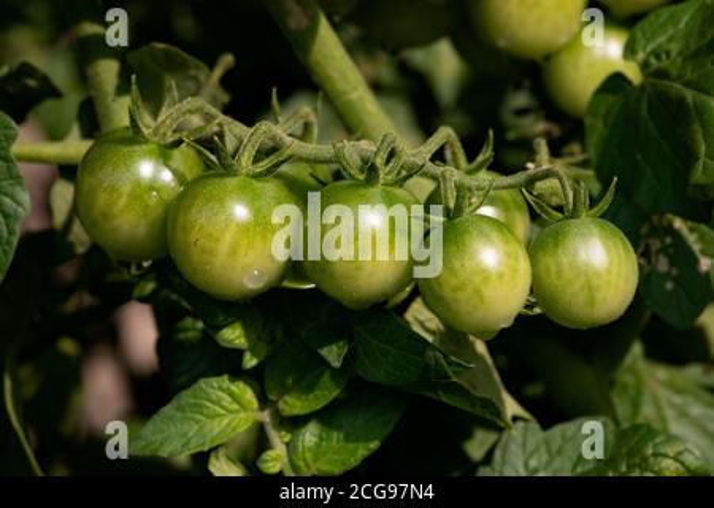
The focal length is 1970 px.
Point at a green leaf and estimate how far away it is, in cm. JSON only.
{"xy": [576, 440], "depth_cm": 54.7}
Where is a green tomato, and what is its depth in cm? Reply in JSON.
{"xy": [130, 192], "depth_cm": 48.1}
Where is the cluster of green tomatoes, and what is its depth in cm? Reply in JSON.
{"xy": [243, 234], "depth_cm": 46.7}
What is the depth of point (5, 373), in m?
0.573
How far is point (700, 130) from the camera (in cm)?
51.5
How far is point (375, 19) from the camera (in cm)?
58.9
